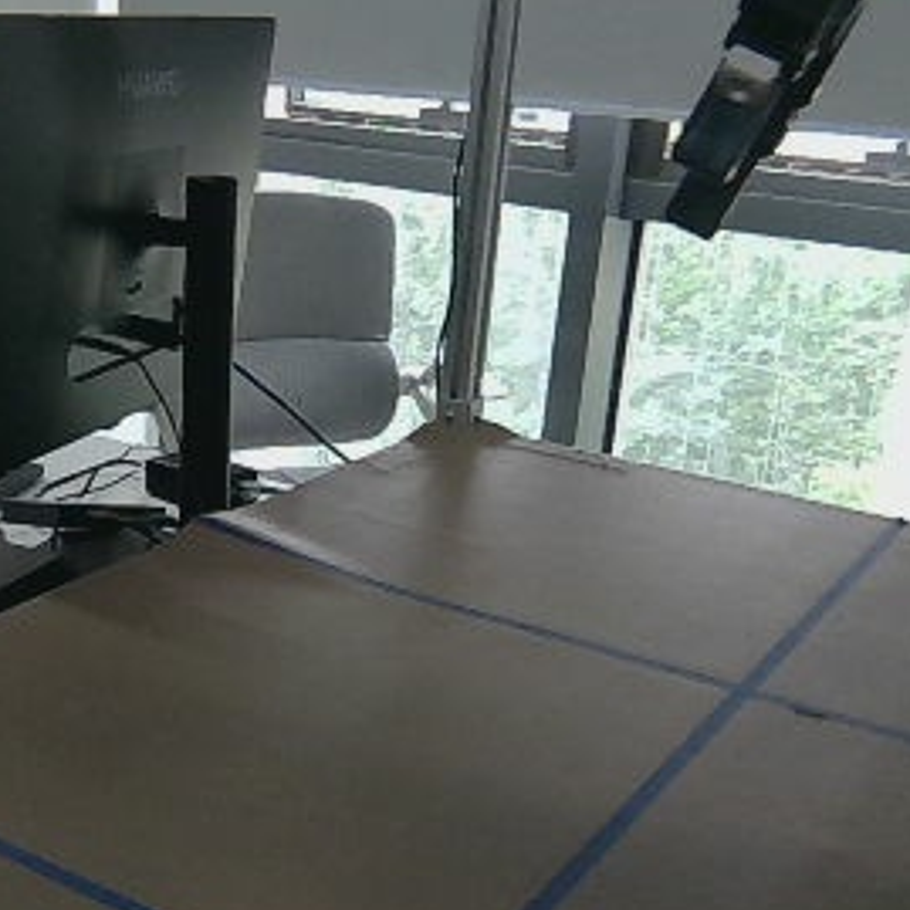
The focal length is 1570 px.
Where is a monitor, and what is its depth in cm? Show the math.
Position in the image: (65, 252)
Opposite edges: (74, 438), (100, 19)
Apparent size = √((100 − 74)² + (438 − 19)²) = 420 px
Real size ≈ 32.2 cm
Distance = focal length × real size ÷ apparent size = 1570 × 32.2 ÷ 420 = 120.4 cm
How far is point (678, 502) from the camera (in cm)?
125.0
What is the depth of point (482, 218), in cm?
143.3
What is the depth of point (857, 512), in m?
1.236
